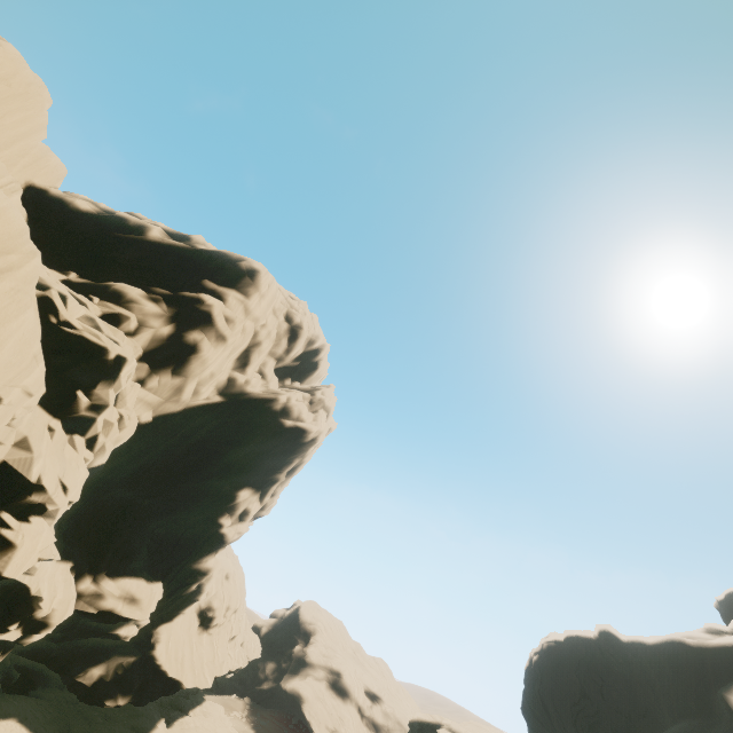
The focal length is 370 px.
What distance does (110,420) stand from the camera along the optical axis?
19547 millimetres

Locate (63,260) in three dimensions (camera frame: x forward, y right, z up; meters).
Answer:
(21.55, -17.81, 6.23)

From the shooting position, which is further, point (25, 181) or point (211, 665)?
point (211, 665)

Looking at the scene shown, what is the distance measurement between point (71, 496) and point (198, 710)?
176ft

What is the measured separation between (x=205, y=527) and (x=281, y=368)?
16.4 meters

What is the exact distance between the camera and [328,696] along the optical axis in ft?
241

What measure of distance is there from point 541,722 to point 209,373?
53.3 meters

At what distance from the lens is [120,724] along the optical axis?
32.3 metres

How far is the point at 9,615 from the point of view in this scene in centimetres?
1981

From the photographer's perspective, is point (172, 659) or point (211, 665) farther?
point (211, 665)

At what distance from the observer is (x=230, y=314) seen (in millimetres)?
26672

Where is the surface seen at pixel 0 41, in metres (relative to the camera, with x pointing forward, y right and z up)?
(18.05, -18.02, 15.99)

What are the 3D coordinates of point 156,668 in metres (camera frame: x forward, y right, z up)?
(32.19, -18.46, -26.50)

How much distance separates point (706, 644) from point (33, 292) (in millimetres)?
55026

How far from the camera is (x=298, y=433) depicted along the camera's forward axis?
34.3m

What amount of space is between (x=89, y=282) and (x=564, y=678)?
193 ft

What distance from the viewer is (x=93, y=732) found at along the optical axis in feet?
97.6

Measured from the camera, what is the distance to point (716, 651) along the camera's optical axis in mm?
32500

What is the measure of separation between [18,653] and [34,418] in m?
29.1

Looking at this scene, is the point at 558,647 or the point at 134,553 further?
the point at 558,647

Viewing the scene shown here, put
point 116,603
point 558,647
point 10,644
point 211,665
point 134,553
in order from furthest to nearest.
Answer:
point 558,647
point 211,665
point 134,553
point 116,603
point 10,644

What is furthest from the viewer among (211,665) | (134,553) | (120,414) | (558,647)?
(558,647)

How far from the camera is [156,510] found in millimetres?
30875
